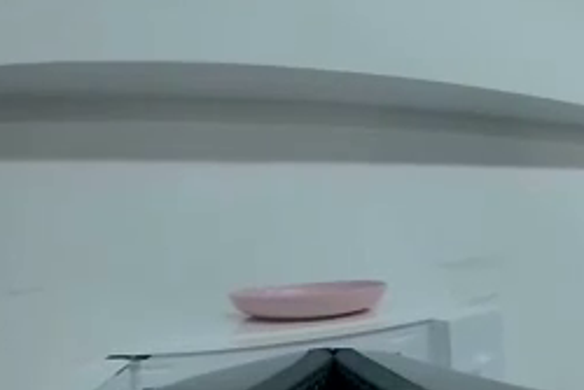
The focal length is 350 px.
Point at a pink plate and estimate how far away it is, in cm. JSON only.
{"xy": [309, 302], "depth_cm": 42.3}
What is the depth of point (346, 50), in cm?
74.9
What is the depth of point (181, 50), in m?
0.65
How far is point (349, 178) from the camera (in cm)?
85.0
